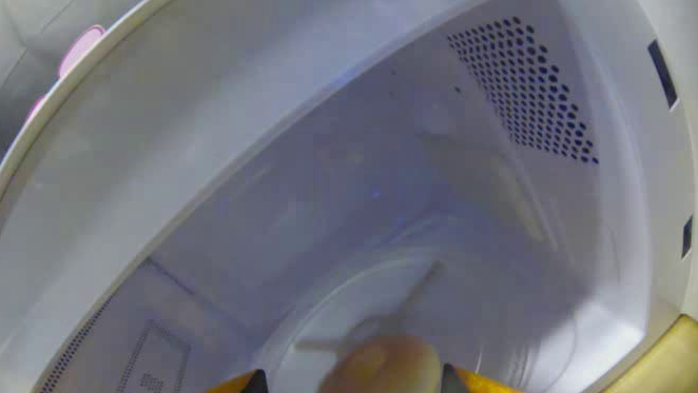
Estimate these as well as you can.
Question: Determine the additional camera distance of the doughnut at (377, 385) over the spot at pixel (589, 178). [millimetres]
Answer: 73 mm.

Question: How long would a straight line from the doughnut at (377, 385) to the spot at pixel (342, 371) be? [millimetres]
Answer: 32 mm.

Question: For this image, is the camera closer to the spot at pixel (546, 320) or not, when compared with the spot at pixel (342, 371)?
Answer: Yes.

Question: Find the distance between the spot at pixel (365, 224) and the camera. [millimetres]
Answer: 293 mm.

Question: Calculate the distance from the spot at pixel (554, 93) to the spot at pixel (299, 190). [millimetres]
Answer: 209 mm.

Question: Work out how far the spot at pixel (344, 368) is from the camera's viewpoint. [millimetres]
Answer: 200 mm.

